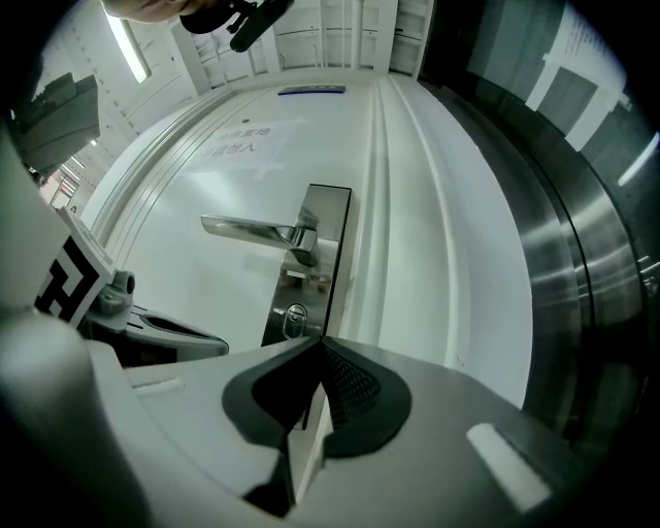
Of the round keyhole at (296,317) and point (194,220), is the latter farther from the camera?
yep
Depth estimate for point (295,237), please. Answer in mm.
135 millimetres
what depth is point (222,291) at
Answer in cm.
18 centimetres
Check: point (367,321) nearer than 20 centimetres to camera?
yep
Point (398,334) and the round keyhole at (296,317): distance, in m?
0.10 metres
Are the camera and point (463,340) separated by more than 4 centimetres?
yep
